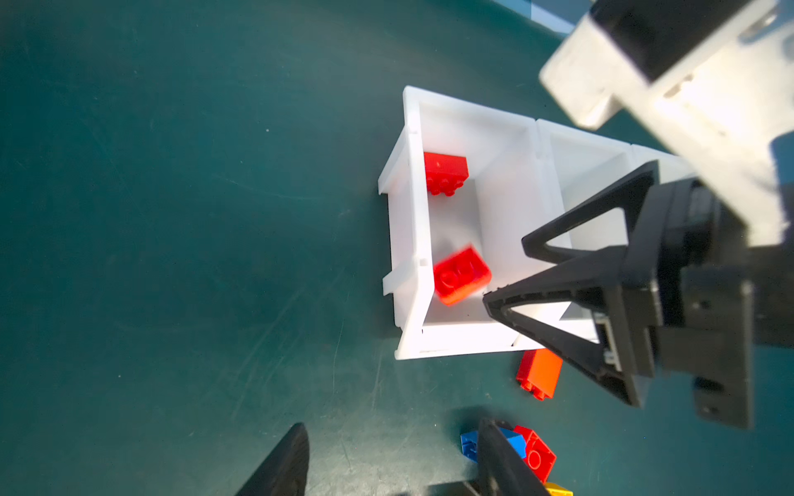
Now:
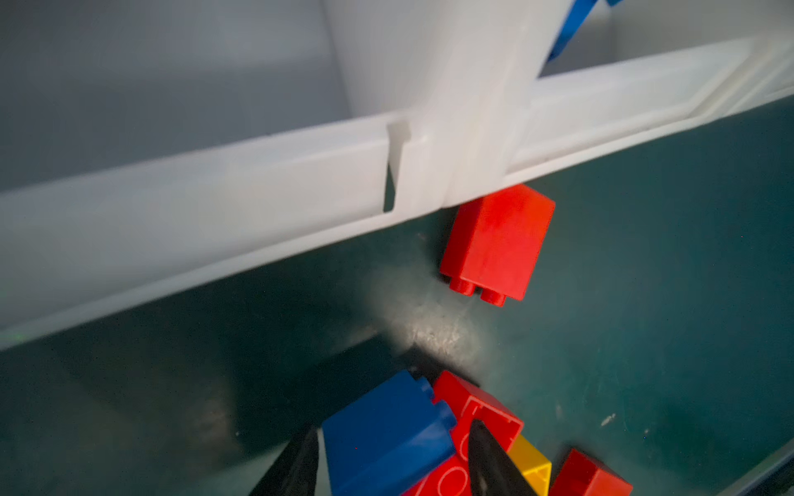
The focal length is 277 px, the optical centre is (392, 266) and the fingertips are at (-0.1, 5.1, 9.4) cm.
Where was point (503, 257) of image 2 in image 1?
[544, 375]
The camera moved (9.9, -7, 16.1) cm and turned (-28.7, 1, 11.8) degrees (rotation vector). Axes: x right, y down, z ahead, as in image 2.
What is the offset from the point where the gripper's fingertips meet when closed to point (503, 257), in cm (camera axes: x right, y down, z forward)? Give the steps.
Match in image 1: (544, 375)
Lens distortion: small, but non-square pixels can throw off triangulation
Estimated depth ≈ 10.5 cm
Right of the camera = (x - centre x) · depth / focal length = (503 - 392) · 10.5 / 277 = 4.2 cm
Down from the camera = (y - centre y) · depth / focal length = (257 - 266) · 10.5 / 277 = -0.3 cm
Offset = (right, down, depth) - fingertips = (4.2, -0.3, 10.5) - (-0.1, 5.1, 9.4) = (4.3, -5.4, 1.1) cm
Between the fingers? no
